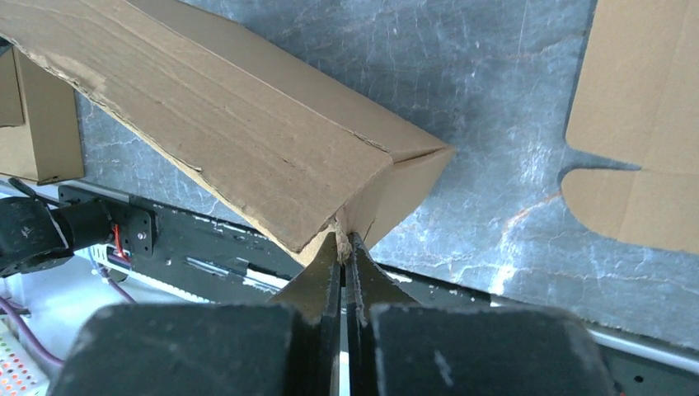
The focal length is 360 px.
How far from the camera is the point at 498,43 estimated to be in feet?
0.951

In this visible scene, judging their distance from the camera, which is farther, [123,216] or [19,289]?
[19,289]

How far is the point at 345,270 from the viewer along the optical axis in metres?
0.103

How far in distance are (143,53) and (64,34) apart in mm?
45

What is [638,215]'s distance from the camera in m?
0.275

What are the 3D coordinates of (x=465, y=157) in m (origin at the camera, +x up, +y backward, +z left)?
(0.037, -0.319, -0.105)

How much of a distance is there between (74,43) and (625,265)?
1.308 ft

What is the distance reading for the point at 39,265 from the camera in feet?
1.357

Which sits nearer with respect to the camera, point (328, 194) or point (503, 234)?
point (328, 194)

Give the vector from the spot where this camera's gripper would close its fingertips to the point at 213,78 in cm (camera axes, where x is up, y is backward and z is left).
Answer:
(7.0, -0.9, 5.9)

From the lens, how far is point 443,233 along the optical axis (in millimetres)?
341

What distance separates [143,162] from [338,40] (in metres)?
0.317

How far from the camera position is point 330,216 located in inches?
4.50

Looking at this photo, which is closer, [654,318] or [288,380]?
[288,380]

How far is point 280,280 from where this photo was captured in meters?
0.427

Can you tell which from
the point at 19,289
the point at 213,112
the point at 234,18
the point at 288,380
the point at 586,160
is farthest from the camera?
the point at 19,289

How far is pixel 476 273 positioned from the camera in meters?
0.337

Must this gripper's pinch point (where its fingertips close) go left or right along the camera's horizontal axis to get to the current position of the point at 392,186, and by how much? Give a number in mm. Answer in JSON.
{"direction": "right", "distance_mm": 21}

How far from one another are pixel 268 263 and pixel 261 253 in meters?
0.014

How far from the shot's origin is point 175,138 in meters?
0.131

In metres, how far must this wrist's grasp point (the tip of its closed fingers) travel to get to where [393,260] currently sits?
0.227

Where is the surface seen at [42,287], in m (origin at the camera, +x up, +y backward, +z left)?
(-0.160, -0.639, 0.553)

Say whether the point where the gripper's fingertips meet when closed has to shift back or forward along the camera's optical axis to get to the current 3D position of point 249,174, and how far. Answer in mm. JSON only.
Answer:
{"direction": "back", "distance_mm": 27}

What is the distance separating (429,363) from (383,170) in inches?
4.20

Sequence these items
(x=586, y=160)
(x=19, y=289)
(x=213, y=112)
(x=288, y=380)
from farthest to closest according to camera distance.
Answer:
(x=19, y=289) > (x=586, y=160) > (x=213, y=112) > (x=288, y=380)

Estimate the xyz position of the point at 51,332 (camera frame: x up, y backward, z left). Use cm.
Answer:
(-24.9, -65.9, 55.2)

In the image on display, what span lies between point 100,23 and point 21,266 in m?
0.370
